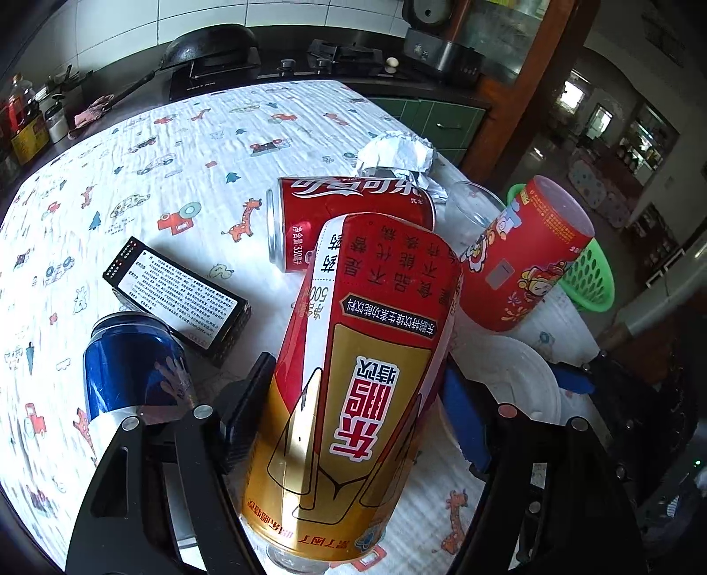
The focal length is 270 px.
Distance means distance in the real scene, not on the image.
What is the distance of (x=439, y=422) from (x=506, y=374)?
59 mm

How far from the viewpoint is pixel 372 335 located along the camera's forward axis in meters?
0.087

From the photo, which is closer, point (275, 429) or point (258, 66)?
point (275, 429)

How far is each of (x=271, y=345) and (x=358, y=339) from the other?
100 millimetres

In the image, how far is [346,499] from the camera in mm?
71

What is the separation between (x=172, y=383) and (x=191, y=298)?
0.065 meters

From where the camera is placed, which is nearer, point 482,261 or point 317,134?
point 482,261

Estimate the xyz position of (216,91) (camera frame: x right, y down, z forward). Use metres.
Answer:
(-0.285, -0.395, 0.396)

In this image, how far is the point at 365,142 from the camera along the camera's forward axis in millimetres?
330

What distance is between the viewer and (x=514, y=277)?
0.509 ft

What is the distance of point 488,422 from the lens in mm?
69

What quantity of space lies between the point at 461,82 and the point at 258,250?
1.087 meters

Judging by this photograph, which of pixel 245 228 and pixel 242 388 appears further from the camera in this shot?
pixel 245 228

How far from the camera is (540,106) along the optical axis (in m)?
0.759

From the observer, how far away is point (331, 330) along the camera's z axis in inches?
3.36

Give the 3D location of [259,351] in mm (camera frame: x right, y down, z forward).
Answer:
(-62, 41, 163)

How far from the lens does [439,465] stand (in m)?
0.142

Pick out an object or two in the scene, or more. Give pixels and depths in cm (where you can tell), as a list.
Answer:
- black box (177, 300): 14.8 cm
- patterned tablecloth (155, 176): 23.0 cm
- clear glass (472, 212)
- dented red cola can (324, 210): 15.4 cm
- blue can (132, 367): 8.7 cm
